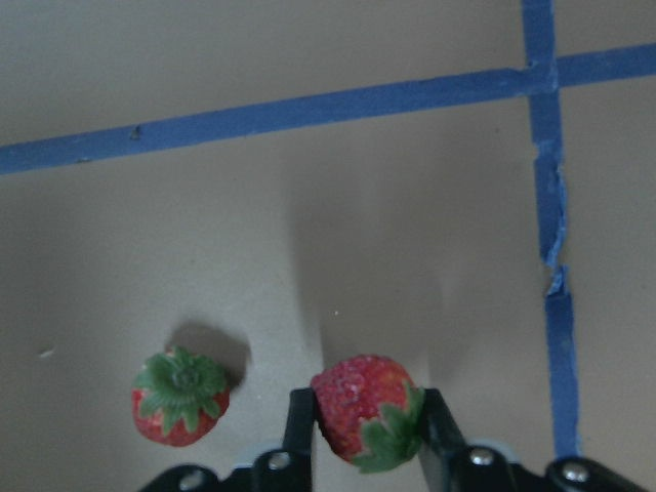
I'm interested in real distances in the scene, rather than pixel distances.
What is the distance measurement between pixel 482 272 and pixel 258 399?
0.094 metres

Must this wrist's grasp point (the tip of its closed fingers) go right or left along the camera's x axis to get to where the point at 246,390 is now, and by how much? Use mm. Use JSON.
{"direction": "left", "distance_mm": 43}

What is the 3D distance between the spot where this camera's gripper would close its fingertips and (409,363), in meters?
0.026

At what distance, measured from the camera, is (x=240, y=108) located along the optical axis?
0.534 ft

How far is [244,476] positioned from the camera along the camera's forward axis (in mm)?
113

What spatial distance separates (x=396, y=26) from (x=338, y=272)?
84 mm

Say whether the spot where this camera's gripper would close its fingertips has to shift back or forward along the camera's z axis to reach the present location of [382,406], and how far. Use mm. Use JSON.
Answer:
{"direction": "back", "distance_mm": 25}

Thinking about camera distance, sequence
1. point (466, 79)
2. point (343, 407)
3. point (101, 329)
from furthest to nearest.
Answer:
point (101, 329)
point (466, 79)
point (343, 407)

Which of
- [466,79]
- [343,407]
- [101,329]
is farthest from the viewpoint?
[101,329]

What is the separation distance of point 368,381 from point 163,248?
8.8 centimetres

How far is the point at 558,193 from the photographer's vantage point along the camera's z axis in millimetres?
161

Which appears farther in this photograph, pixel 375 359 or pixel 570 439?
pixel 570 439

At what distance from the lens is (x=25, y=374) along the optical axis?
0.183 metres

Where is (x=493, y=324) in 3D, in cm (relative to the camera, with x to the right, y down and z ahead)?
(5.8, 2.7, 16.9)

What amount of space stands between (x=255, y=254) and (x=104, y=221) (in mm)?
56

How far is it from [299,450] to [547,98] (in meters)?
0.133

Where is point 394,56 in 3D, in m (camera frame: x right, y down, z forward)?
(0.021, -0.063, 0.157)

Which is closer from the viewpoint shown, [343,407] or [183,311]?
[343,407]

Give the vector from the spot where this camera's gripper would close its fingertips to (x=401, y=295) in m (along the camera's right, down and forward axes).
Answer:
(0.013, -0.041, 0.008)

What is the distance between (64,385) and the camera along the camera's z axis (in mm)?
183

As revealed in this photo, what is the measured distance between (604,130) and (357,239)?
0.089m

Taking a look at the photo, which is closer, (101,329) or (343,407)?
(343,407)

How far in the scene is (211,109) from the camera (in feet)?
0.536

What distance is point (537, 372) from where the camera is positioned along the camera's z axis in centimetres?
17.0

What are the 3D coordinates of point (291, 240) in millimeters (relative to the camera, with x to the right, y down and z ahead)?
(-13, -3, 168)

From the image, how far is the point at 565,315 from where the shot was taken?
0.547ft

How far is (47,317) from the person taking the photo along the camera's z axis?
17.9cm
